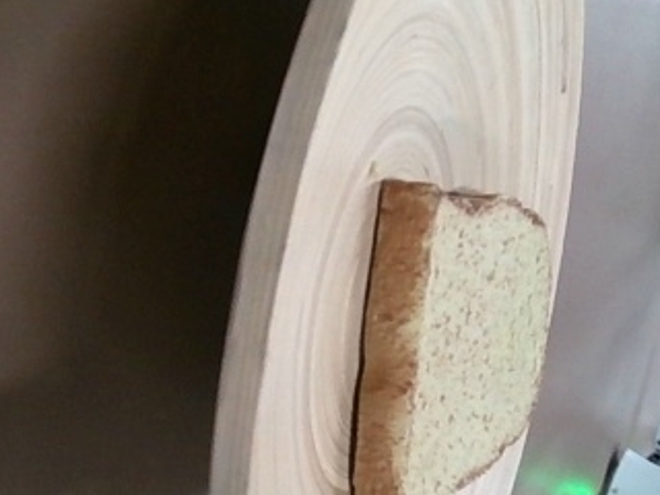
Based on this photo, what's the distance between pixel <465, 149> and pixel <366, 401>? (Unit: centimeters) 9.6cm
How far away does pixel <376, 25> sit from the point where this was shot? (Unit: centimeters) 20.1cm
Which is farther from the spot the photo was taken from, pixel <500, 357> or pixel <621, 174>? pixel <621, 174>
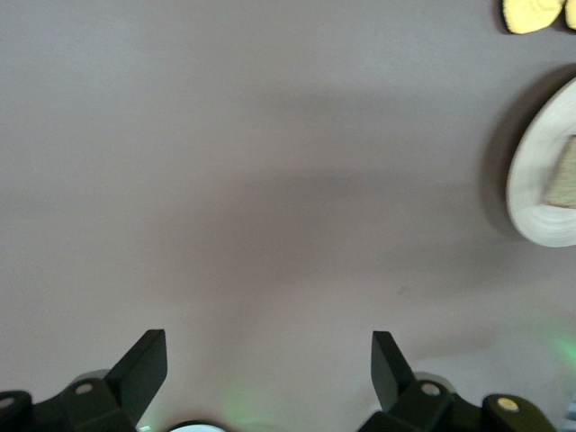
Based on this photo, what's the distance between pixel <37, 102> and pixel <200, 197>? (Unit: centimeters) 20.8cm
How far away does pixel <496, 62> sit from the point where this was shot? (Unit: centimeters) 49.5cm
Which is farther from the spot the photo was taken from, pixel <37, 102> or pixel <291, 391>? pixel <291, 391>
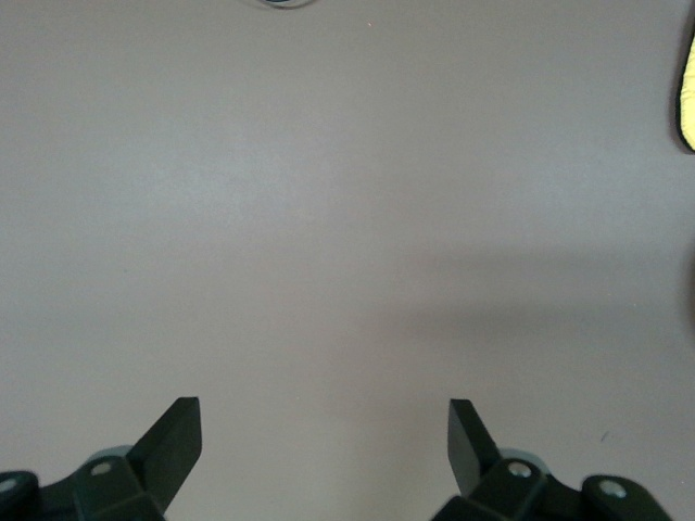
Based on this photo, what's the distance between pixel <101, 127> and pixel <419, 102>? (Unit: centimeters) 44.6cm
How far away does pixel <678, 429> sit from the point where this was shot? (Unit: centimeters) 61.9cm
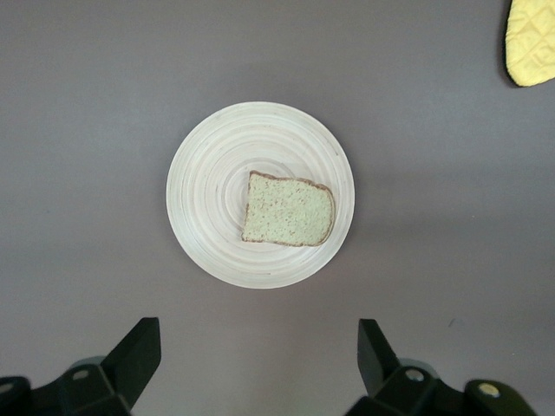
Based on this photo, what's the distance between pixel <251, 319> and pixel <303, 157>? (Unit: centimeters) 30.9cm
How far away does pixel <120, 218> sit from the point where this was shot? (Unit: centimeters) 57.9cm
